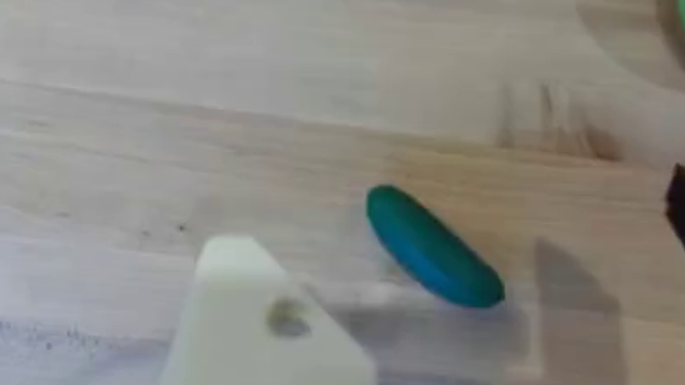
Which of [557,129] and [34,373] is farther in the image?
[557,129]

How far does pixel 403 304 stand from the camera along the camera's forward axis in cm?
36.0

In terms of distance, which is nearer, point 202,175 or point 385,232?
point 385,232

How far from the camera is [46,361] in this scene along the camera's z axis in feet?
1.171

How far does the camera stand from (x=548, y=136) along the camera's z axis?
1.255ft

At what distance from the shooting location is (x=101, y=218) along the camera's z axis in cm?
37.5

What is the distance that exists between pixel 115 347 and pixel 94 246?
0.057m

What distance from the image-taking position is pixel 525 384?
34.9 cm

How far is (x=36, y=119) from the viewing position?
0.390m

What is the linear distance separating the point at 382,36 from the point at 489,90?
0.250 feet

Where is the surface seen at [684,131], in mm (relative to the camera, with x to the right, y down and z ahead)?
(209, -37, 382)

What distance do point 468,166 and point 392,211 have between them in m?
0.064

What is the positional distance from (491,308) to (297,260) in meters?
0.112

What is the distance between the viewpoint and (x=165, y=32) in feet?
1.327

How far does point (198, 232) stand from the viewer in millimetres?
372

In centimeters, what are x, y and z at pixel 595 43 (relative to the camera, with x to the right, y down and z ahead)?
(16.1, -9.5, 39.8)

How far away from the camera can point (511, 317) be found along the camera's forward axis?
1.170ft

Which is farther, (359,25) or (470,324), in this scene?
(359,25)

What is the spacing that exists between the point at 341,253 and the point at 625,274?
16.2 cm

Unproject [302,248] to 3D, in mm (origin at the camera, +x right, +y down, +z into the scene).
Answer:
(-22, 31, 369)

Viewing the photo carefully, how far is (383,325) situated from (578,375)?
109 millimetres
